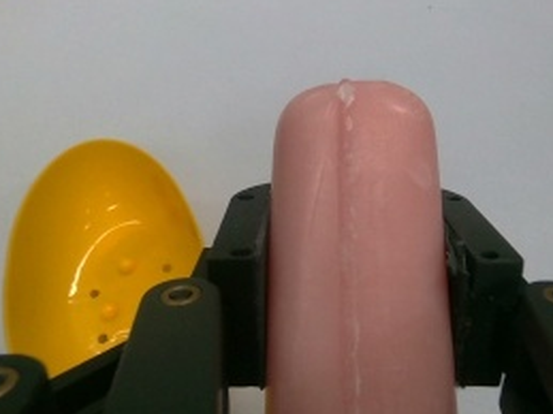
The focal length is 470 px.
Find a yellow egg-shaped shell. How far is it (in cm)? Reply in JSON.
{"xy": [92, 261], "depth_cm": 20.0}
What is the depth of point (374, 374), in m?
0.064
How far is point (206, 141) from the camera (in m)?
0.265
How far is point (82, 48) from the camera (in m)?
0.289
